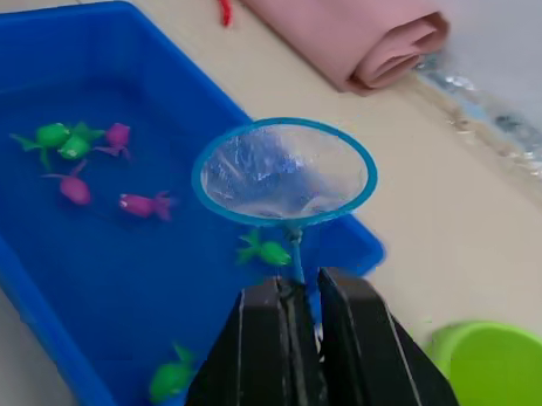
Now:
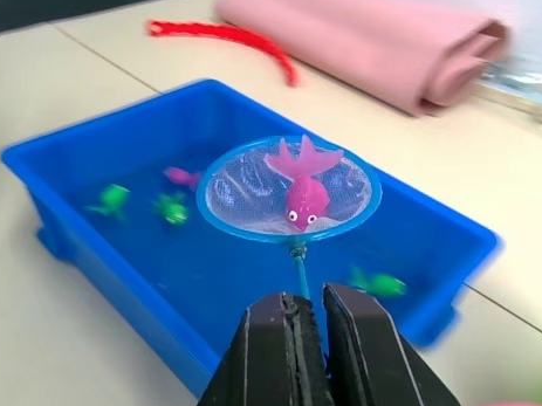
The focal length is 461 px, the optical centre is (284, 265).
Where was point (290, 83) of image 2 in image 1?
[223, 21]
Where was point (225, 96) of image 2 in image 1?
[141, 27]
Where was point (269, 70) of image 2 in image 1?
[205, 1]
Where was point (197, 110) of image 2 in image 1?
[105, 36]
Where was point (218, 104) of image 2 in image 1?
[131, 35]
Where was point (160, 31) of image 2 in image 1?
out of view
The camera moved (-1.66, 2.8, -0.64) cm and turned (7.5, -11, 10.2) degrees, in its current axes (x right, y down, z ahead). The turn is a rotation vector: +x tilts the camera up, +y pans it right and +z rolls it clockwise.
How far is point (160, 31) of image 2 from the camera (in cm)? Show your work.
Same point in image 1: out of view, so can't triangulate
Depth by eye ≈ 69.6 cm
